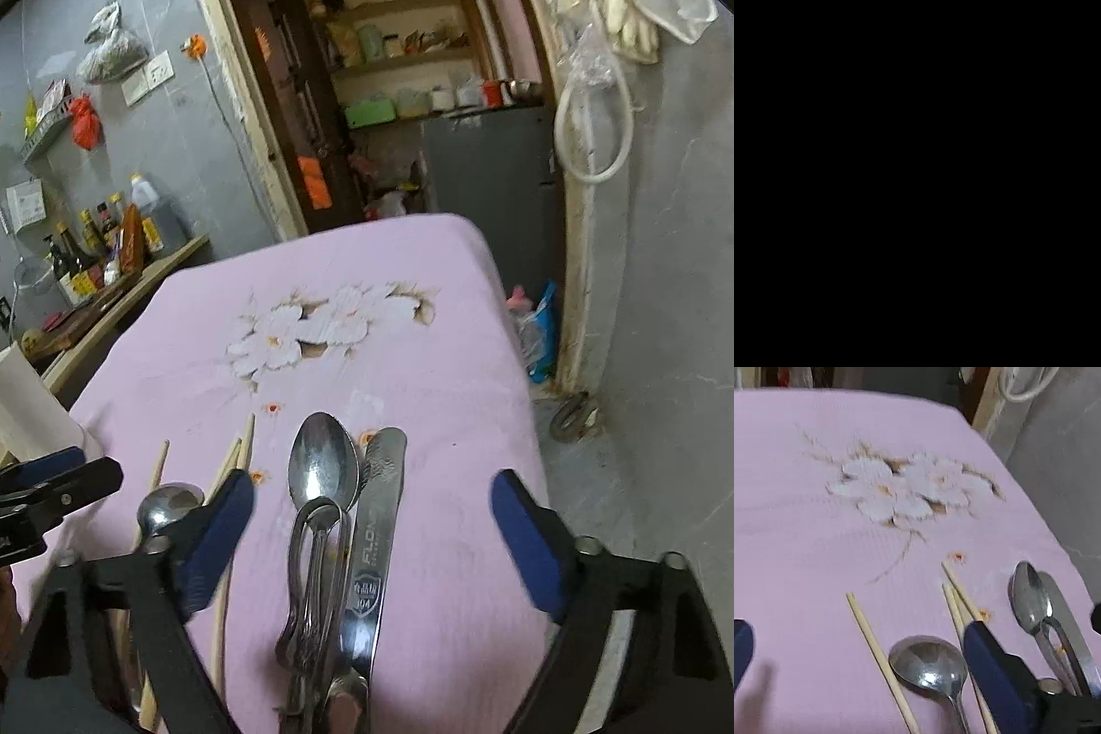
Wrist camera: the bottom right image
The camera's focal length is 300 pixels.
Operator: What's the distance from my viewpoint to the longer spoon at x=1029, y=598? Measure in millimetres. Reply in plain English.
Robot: The longer spoon at x=1029, y=598 is at a depth of 207 mm.
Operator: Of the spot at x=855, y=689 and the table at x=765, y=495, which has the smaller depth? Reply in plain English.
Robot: In the depth comparison of the spot at x=855, y=689 and the table at x=765, y=495, the closer one is the spot at x=855, y=689.
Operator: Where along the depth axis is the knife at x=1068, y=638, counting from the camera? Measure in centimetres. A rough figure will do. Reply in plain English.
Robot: Measured from the camera, the knife at x=1068, y=638 is 21 cm away.
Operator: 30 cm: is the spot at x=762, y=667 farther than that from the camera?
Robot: nope
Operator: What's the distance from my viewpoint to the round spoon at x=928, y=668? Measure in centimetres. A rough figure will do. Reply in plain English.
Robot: The distance between the lens and the round spoon at x=928, y=668 is 16 cm.
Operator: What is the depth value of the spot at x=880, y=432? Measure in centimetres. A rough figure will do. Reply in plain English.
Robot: Along the camera's viewing axis, the spot at x=880, y=432 is 35 cm out.
